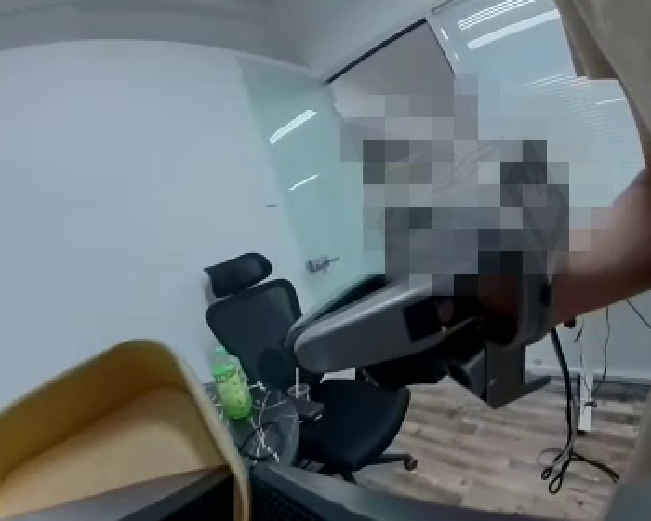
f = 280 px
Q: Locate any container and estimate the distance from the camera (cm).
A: (79, 443), 9.1 cm
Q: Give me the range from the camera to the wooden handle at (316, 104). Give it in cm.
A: I don't see a wooden handle.
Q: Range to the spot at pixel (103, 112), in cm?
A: 100.1 cm.
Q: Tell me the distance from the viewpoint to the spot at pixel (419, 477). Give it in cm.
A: 108.4 cm.
